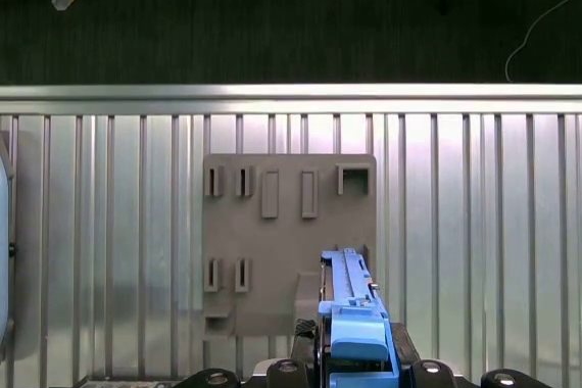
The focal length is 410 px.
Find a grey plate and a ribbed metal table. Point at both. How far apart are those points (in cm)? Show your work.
Grey plate: pixel (286, 235), depth: about 47.9 cm
Ribbed metal table: pixel (511, 225), depth: about 49.5 cm
Difference in the image plane: about 27.5 cm
Depth difference = 49.5 - 47.9 = 1.6 cm
Straight-line distance = sqrt(difference in the image plane^2 + depth difference^2) = sqrt(27.5^2 + 1.6^2) = 27.5 cm
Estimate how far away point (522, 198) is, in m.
0.496
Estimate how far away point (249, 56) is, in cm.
131.0
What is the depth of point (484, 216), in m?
0.495
